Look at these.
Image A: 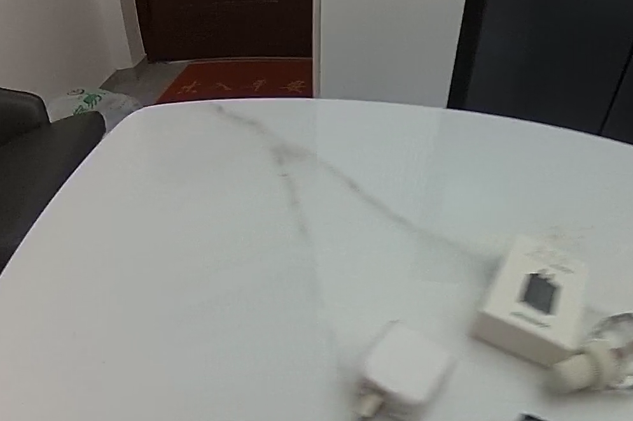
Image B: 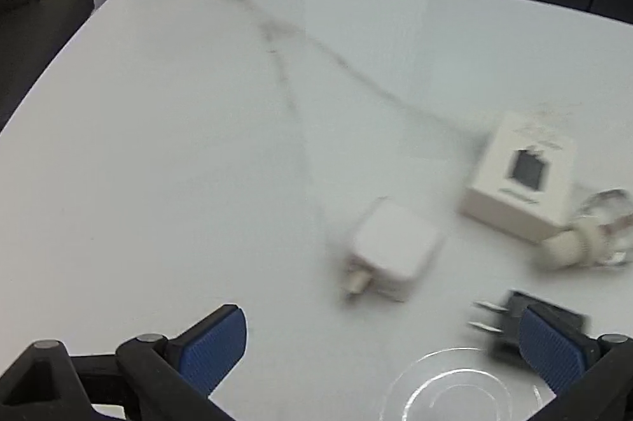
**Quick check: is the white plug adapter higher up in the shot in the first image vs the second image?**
No

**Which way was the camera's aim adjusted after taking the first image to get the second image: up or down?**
Down

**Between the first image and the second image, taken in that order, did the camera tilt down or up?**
Down

